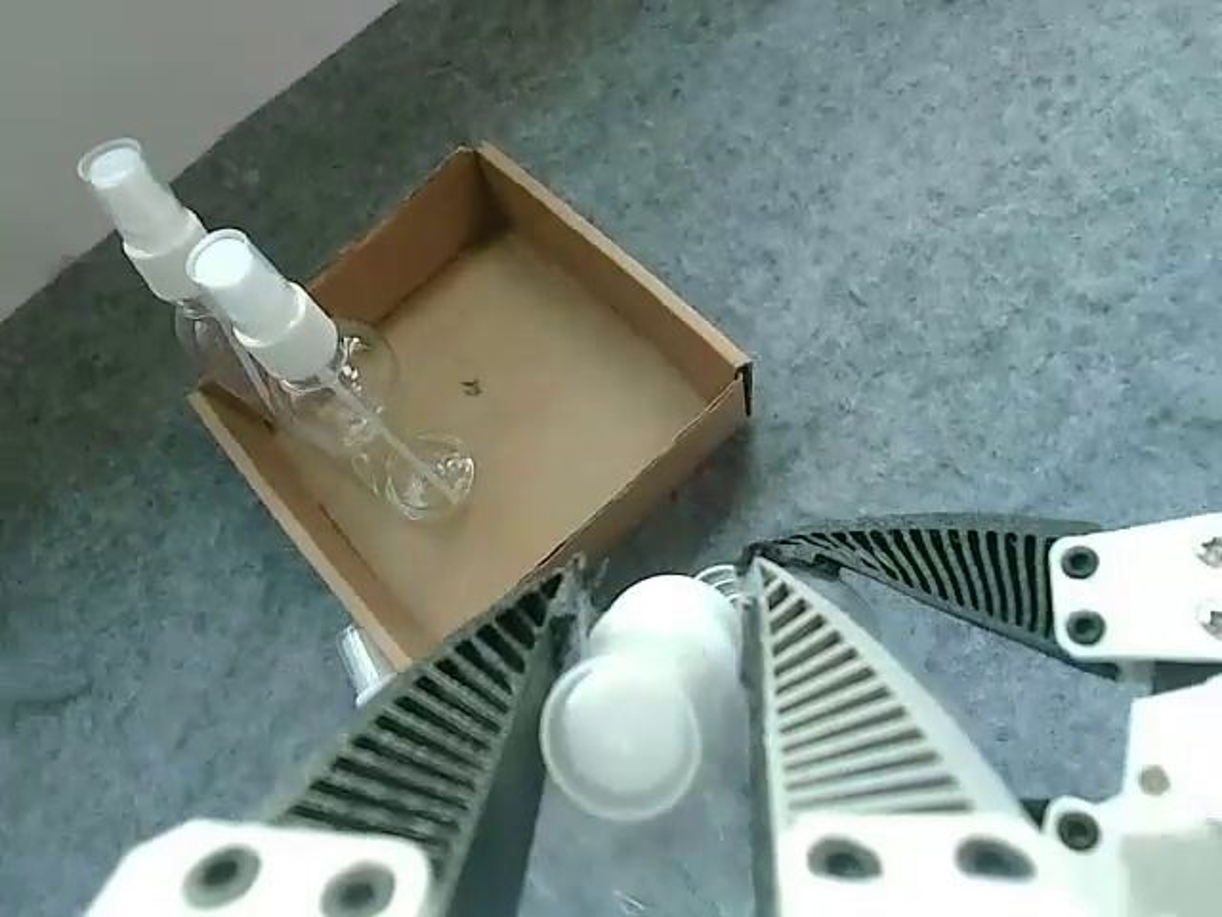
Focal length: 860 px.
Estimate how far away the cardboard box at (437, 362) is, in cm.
33.2
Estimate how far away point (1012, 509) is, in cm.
28.7
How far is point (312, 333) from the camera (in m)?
0.282
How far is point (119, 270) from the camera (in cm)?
40.8
